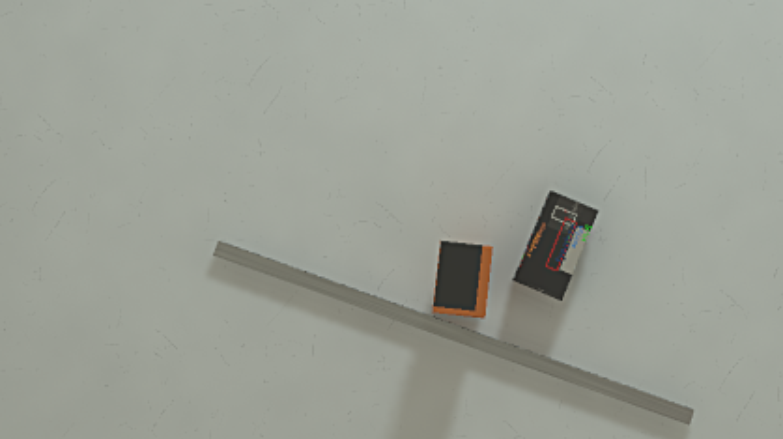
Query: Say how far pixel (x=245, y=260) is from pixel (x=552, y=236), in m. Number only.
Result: 0.18
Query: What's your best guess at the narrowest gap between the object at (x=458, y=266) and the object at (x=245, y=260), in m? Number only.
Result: 0.01
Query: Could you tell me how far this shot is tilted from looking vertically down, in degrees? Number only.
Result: 5
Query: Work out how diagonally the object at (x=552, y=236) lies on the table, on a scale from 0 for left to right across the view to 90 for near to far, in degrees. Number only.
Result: 67
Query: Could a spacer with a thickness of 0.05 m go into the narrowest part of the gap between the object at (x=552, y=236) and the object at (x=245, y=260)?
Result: Nope.
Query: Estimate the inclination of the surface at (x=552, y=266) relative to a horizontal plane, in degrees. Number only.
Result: 0
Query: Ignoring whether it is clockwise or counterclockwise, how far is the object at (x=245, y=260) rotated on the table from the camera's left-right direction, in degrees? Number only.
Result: 20
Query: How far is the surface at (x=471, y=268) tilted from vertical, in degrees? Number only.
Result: 90
